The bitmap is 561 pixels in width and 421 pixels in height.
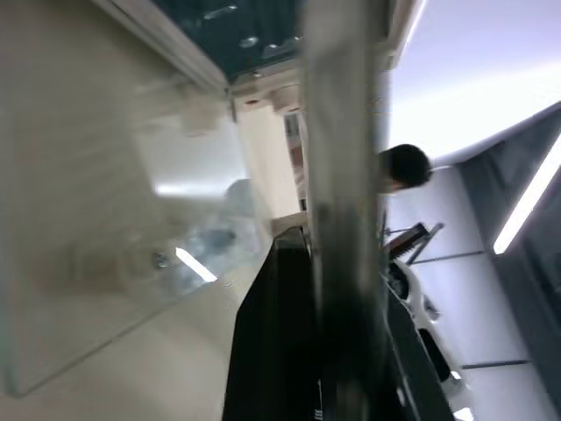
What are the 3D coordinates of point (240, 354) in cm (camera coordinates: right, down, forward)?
(-0.7, 2.5, 6.1)

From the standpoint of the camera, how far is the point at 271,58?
0.319 meters

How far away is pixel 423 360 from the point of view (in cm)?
6.5

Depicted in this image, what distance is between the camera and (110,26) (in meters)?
0.179

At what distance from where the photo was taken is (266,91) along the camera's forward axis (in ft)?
1.138

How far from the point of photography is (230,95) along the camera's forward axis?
0.321m

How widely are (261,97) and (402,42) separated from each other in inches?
5.60

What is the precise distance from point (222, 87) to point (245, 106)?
2.08 inches

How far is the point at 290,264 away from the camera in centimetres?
7.2

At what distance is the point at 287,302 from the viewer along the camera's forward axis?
2.59 inches

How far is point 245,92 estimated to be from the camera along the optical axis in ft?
1.101

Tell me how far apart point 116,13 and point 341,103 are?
0.184 meters

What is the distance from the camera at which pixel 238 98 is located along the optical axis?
337 mm

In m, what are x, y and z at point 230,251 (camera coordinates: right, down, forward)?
(-0.037, 0.029, 0.257)

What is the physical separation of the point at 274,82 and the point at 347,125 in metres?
0.300

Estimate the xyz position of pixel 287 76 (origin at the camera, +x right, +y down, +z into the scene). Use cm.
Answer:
(0.7, -13.0, 33.0)

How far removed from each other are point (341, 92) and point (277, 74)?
29.4 cm
